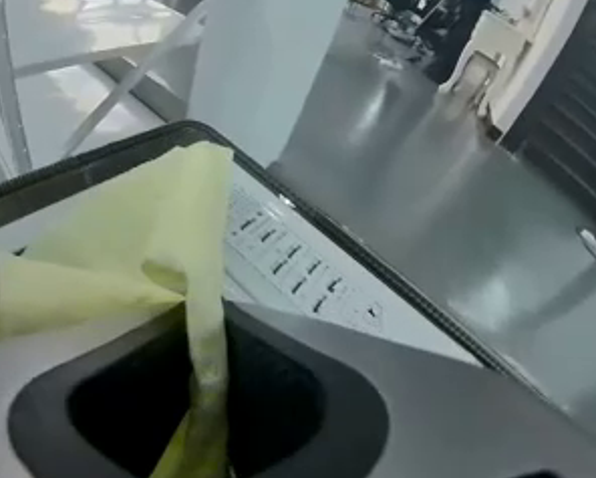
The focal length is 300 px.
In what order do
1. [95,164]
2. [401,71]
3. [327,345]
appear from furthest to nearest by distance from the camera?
[401,71]
[95,164]
[327,345]

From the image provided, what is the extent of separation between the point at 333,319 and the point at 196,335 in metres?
0.100

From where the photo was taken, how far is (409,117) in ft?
6.352

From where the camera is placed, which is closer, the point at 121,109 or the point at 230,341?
the point at 230,341

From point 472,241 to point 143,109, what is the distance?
1.558m

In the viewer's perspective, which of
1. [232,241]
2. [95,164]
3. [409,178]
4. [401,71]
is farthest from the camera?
[401,71]

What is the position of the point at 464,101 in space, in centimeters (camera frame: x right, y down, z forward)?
(152.7, -110.1, 247.0)

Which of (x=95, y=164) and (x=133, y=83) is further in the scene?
(x=133, y=83)

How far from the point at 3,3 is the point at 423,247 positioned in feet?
4.814

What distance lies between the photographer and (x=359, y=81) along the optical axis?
2056 millimetres

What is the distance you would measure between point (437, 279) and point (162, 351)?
128.6 cm

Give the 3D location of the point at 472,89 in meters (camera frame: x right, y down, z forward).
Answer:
(1.637, -1.214, 2.465)

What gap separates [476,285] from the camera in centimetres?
127.2

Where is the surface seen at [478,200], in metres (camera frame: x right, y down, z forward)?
(0.979, -0.161, 1.618)

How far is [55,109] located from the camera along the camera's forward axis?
0.828m

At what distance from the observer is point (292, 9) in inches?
19.69

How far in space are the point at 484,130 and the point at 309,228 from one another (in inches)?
101.35

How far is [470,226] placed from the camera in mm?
1473

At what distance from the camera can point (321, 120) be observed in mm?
1591

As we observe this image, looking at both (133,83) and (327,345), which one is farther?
(133,83)

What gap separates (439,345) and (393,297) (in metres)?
0.043

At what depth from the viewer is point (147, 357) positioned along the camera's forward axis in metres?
0.079

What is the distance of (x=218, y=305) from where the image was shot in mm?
96
